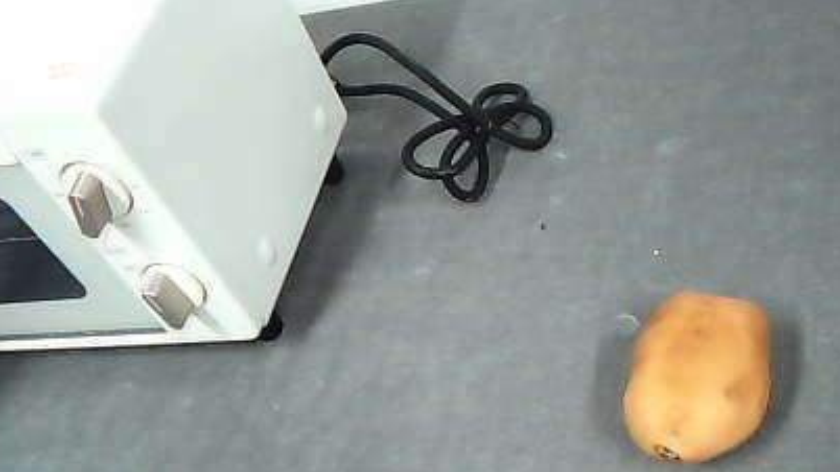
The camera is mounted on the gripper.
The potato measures 62 mm across.
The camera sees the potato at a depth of 419 mm.
